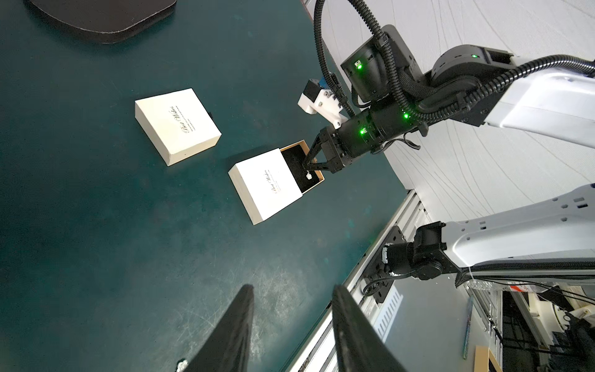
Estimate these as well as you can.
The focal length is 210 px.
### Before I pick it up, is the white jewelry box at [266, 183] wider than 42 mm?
yes

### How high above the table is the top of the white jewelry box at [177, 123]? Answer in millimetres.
Its top is 35 mm up.

